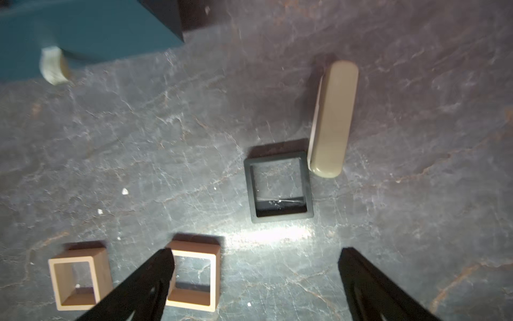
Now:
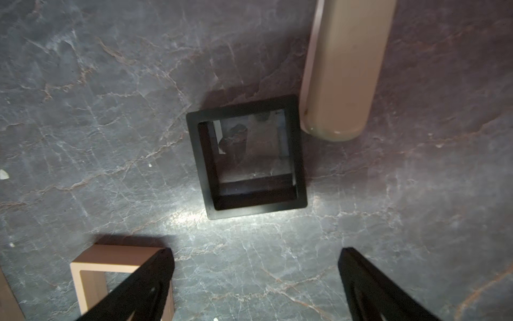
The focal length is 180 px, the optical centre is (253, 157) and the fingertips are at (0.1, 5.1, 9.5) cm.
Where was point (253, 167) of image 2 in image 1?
[279, 191]
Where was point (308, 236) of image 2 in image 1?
[315, 240]
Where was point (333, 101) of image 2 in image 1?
[324, 157]
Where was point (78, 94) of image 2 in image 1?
[178, 145]
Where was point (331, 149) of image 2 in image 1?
[328, 181]
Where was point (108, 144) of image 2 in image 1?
[191, 174]
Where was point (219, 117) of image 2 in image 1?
[260, 161]
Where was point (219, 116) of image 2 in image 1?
[262, 161]
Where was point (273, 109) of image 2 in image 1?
[292, 157]
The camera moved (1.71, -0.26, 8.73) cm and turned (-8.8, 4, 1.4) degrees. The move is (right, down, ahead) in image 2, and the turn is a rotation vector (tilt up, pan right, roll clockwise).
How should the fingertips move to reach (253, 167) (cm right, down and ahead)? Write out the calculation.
Match in image 1: (279, 191)
Lens distortion: small, but non-square pixels can throw off triangulation
Depth by eye ≈ 13.7 cm
Right of the camera = (x − centre x) × depth / focal length = (253 − 253) × 13.7 / 180 = 0.0 cm
Down from the camera = (y − centre y) × depth / focal length = (167 − 157) × 13.7 / 180 = 0.8 cm
Offset = (right, down, depth) − fingertips = (0.0, 0.8, 13.7) − (0.1, 5.1, 9.5) = (-0.1, -4.3, 4.2) cm
If I closed now, would that point be between the fingertips? no
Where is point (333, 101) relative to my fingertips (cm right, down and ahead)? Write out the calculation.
Match in image 1: (324, 157)
Lens distortion: small, but non-square pixels can throw off triangulation
Depth by eye ≈ 8.6 cm
Right of the camera ≈ 3.8 cm
Down from the camera ≈ -2.5 cm
Offset = (right, down, depth) − fingertips = (3.8, -2.5, 8.6) − (0.1, 5.1, 9.5) = (3.7, -7.6, -0.9) cm
If I closed now, would that point be between the fingertips? no
